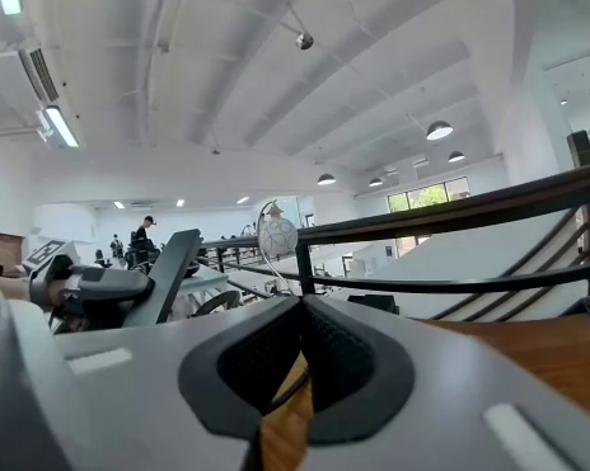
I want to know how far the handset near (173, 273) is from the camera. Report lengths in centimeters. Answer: 19 cm.
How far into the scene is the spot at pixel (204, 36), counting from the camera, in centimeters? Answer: 173 cm.
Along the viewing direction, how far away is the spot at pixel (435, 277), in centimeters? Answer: 163 cm.
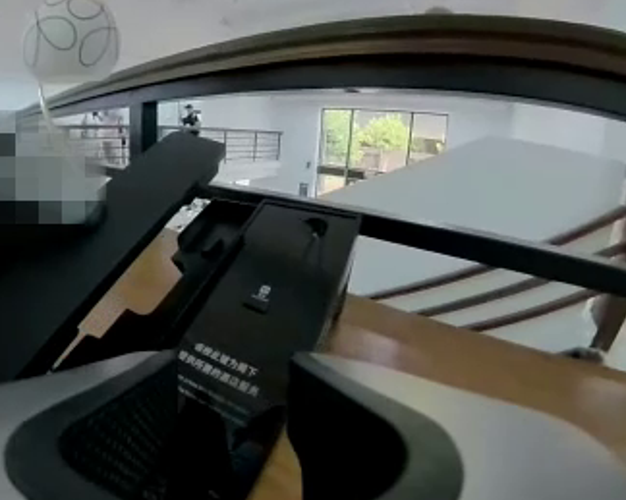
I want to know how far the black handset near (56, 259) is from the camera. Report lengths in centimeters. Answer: 10 cm.
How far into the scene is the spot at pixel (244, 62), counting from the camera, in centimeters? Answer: 36 cm.
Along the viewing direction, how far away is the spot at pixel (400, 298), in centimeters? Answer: 199 cm.
